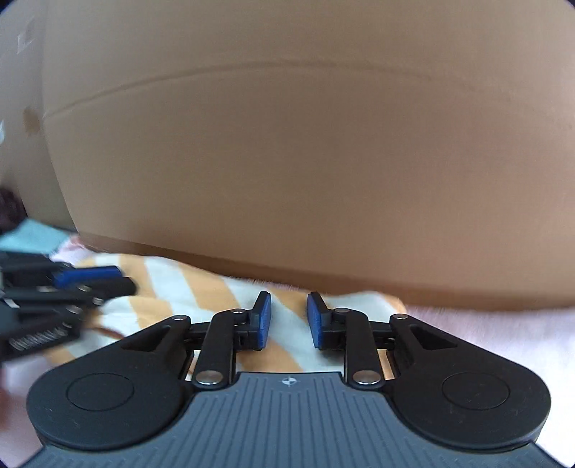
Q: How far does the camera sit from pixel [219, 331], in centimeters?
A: ~8.3 cm
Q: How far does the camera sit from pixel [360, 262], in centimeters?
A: ~22.5 cm
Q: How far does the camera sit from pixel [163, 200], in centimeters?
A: ~23.8 cm
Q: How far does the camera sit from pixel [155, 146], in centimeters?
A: ~20.7 cm
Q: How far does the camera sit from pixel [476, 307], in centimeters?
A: ~22.1 cm
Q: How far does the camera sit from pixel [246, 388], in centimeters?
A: ~5.1 cm
